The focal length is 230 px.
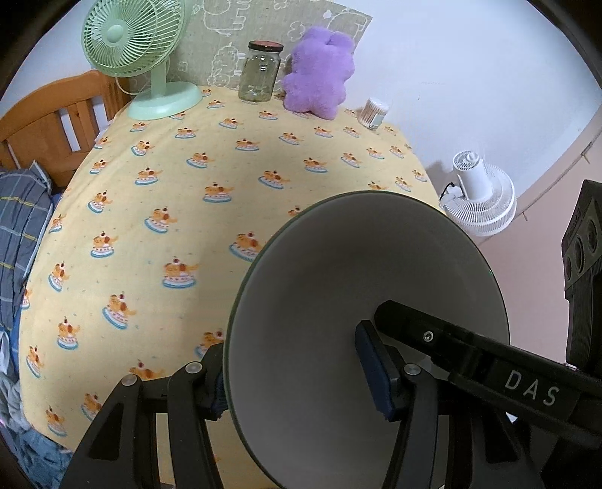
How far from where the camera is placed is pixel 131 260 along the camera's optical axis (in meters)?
0.21

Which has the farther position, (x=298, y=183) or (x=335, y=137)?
(x=335, y=137)

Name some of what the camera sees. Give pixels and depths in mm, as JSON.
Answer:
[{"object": "green-edged bowl", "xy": [369, 285], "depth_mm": 119}, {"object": "yellow tablecloth", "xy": [180, 210], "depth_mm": 250}]

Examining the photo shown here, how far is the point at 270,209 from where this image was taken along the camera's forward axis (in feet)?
0.94

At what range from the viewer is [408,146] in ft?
1.67

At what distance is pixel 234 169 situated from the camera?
301 millimetres

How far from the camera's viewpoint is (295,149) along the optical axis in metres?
0.36

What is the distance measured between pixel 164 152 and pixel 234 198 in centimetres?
15.8

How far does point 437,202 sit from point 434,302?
1.326 ft

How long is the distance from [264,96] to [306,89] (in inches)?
3.74

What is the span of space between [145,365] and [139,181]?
24.0cm

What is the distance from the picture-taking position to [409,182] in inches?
16.50

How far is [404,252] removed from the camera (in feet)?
0.36

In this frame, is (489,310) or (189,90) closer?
(489,310)

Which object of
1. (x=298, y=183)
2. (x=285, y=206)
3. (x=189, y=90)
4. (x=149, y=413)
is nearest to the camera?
(x=149, y=413)

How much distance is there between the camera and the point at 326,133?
1.346 ft

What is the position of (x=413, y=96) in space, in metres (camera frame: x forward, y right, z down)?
(0.466, 0.306, -0.464)

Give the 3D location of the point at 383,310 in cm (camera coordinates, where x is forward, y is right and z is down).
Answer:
(11.8, 4.3, 2.6)
